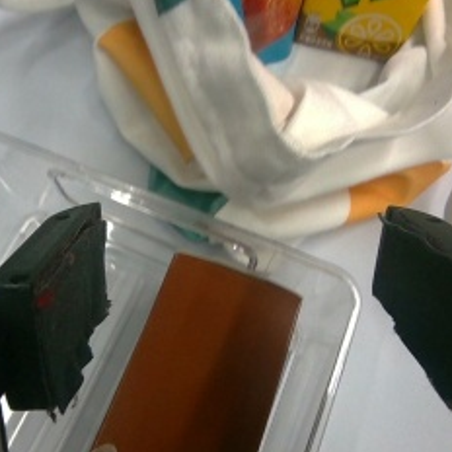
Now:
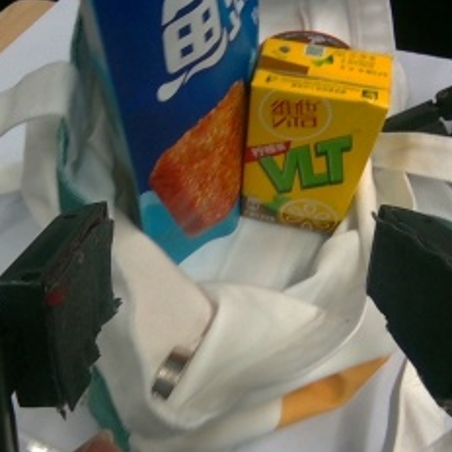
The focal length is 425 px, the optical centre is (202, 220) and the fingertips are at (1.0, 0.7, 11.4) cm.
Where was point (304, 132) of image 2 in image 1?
out of view
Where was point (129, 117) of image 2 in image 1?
out of view
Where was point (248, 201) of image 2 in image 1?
[307, 21]
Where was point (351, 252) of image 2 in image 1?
[419, 65]
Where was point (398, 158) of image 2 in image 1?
out of view
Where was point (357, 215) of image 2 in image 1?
[424, 32]
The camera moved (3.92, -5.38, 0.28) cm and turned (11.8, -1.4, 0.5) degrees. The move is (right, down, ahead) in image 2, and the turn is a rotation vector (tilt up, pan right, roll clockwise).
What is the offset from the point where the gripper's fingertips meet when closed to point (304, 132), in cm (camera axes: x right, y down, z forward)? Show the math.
Match in image 1: out of view, so can't triangulate
Depth ≈ 21.2 cm
Right of the camera = (x − centre x) × depth ÷ focal length = (304 − 202) × 21.2 ÷ 425 = 5.1 cm
Down from the camera = (y − centre y) × depth ÷ focal length = (132 − 220) × 21.2 ÷ 425 = -4.4 cm
Offset = (right, down, depth) − fingertips = (5.1, -4.4, 21.2) − (1.0, 0.7, 11.4) = (4.1, -5.1, 9.8) cm
Between the fingers? no
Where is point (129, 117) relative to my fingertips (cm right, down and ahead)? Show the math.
Match in image 1: out of view, so can't triangulate
Depth ≈ 15.5 cm
Right of the camera = (x − centre x) × depth ÷ focal length = (129 − 202) × 15.5 ÷ 425 = -2.7 cm
Down from the camera = (y − centre y) × depth ÷ focal length = (117 − 220) × 15.5 ÷ 425 = -3.8 cm
Offset = (right, down, depth) − fingertips = (-2.7, -3.8, 15.5) − (1.0, 0.7, 11.4) = (-3.7, -4.5, 4.1) cm
Between the fingers? no
